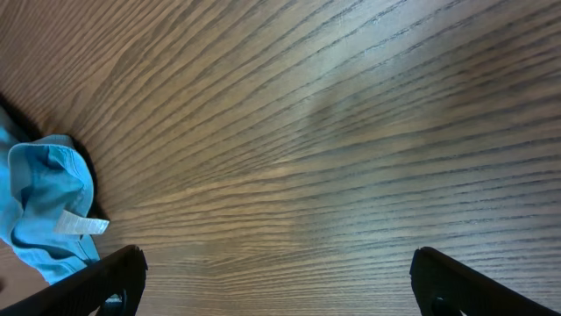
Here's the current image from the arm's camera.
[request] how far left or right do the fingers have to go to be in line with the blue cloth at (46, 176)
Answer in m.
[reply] left: 0.253
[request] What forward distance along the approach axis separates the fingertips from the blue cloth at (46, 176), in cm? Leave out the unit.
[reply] 19.5
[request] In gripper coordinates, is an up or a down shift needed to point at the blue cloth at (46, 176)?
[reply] down
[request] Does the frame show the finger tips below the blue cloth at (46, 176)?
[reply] yes
